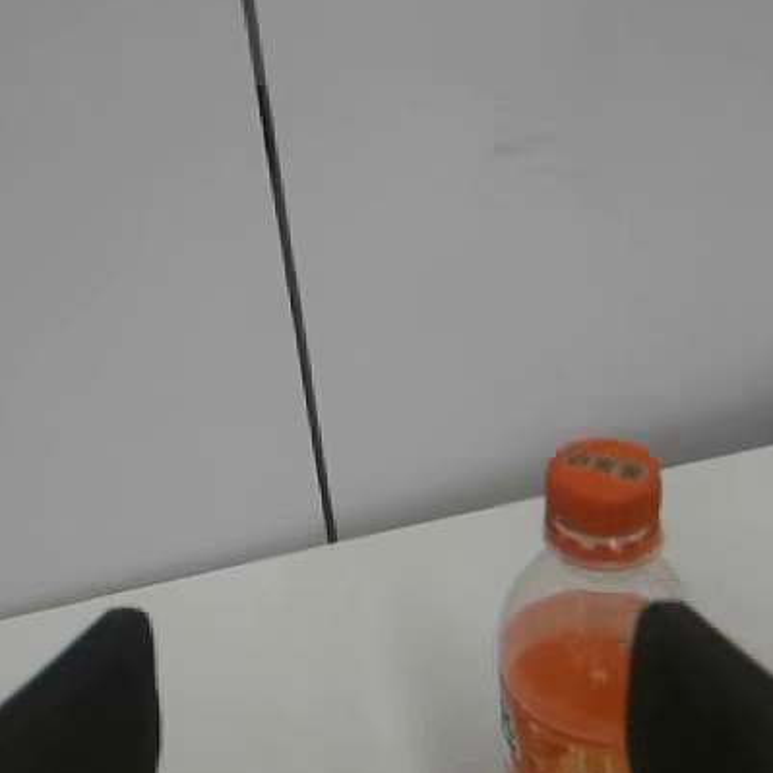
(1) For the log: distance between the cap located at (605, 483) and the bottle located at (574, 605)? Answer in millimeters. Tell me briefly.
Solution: My estimate is 37 millimeters.
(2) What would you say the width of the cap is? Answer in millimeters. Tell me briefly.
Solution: About 28 millimeters, judging by the image.
